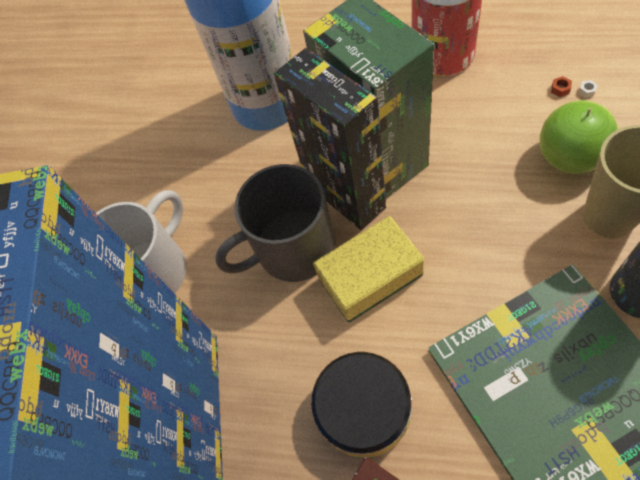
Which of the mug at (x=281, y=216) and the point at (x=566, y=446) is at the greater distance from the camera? mug at (x=281, y=216)
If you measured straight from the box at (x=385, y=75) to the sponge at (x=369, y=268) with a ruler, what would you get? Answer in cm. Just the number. 17.4
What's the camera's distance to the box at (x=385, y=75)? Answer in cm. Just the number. 45.7
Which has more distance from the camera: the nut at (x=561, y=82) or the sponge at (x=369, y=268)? nut
